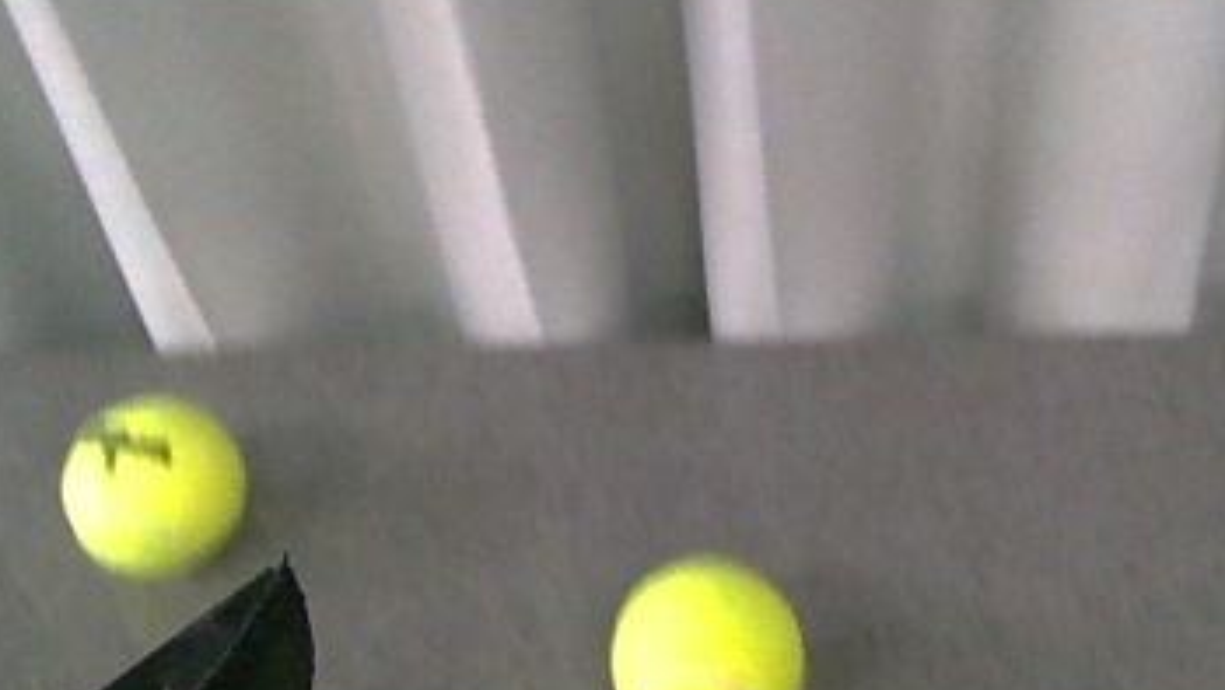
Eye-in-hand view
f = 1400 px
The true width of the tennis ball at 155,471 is 0.068 m.
